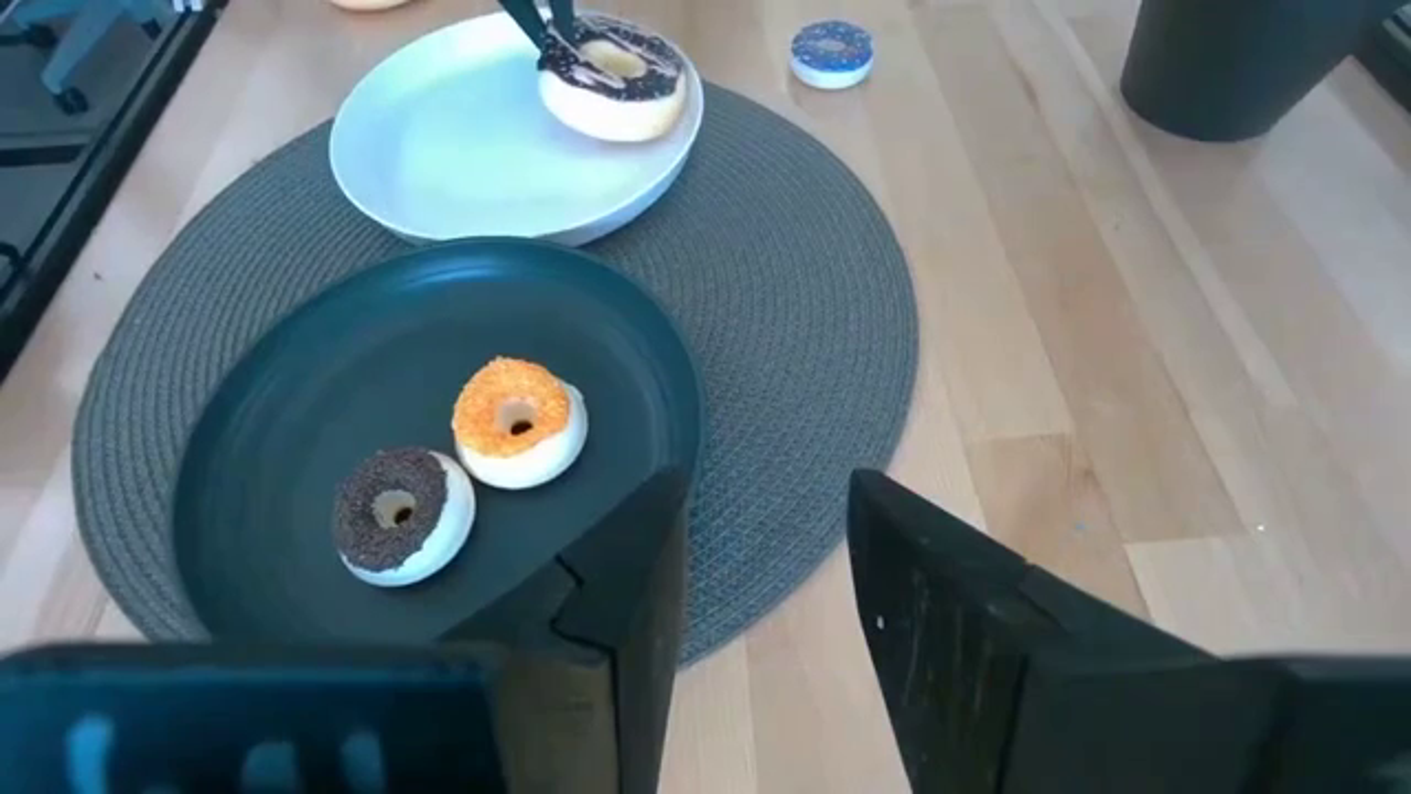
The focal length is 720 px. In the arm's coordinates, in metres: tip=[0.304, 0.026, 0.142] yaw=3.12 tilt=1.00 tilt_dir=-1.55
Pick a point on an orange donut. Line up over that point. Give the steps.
Orange donut: pixel (519, 420)
Where the gripper would land: (765, 733)
Error right in the image ~ -0.089 m
Error up in the image ~ 0.104 m
Image right, in the arm's axes = (cos(yaw), sin(yaw)) = (cos(3.12), sin(3.12)) = (-1.000, 0.022)
Image up, in the arm's axes = (-sin(yaw), cos(yaw)) = (-0.022, -1.000)
Move = error right * image right + error up * image up = -0.089 * (-1.000, 0.022) + 0.104 * (-0.022, -1.000) = (0.087, -0.106) m
New position = tip + move = (0.304, 0.026) + (0.087, -0.106) = (0.391, -0.080) m
Distance to move = sqrt(0.087**2 + (-0.106)**2) = 0.137 m
Lined up already (within 0.02 m)? 0.137 >= 0.02, so no
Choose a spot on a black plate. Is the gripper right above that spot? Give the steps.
Black plate: pixel (289, 420)
Where the gripper would land: (765, 733)
Error right in the image ~ -0.185 m
Error up in the image ~ 0.111 m
Image right, in the arm's axes = (cos(yaw), sin(yaw)) = (cos(3.12), sin(3.12)) = (-1.000, 0.022)
Image up, in the arm's axes = (-sin(yaw), cos(yaw)) = (-0.022, -1.000)
Move = error right * image right + error up * image up = -0.185 * (-1.000, 0.022) + 0.111 * (-0.022, -1.000) = (0.183, -0.115) m
New position = tip + move = (0.304, 0.026) + (0.183, -0.115) = (0.487, -0.089) m
Distance to move = sqrt(0.183**2 + (-0.115)**2) = 0.216 m
Lined up (within 0.02 m)? 0.216 >= 0.02, so no
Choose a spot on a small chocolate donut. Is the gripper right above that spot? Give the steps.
Small chocolate donut: pixel (402, 512)
Where the gripper would land: (765, 733)
Error right in the image ~ -0.123 m
Error up in the image ~ 0.065 m
Image right, in the arm's axes = (cos(yaw), sin(yaw)) = (cos(3.12), sin(3.12)) = (-1.000, 0.022)
Image up, in the arm's axes = (-sin(yaw), cos(yaw)) = (-0.022, -1.000)
Move = error right * image right + error up * image up = -0.123 * (-1.000, 0.022) + 0.065 * (-0.022, -1.000) = (0.122, -0.068) m
New position = tip + move = (0.304, 0.026) + (0.122, -0.068) = (0.426, -0.042) m
Distance to move = sqrt(0.122**2 + (-0.068)**2) = 0.140 m
Lined up (within 0.02 m)? 0.140 >= 0.02, so no
